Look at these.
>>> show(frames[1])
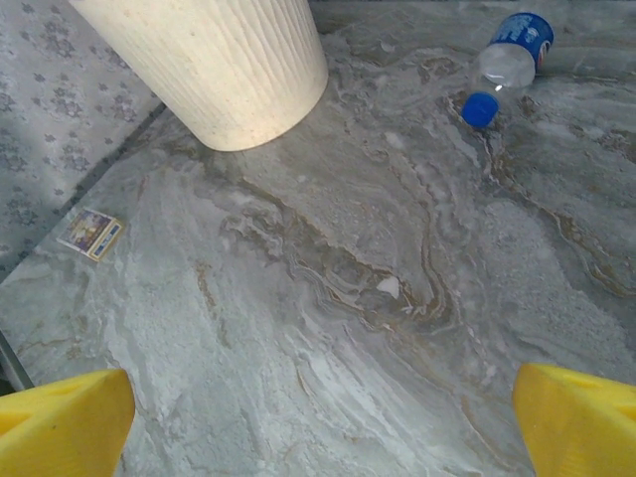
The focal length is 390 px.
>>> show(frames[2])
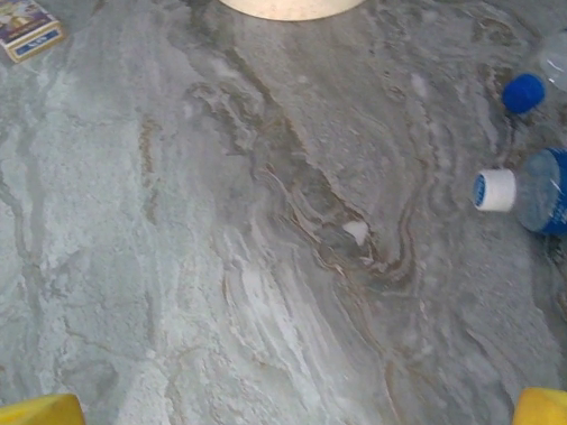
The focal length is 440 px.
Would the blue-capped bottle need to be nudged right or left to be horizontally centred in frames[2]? Left.
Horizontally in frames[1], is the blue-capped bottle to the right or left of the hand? Right.
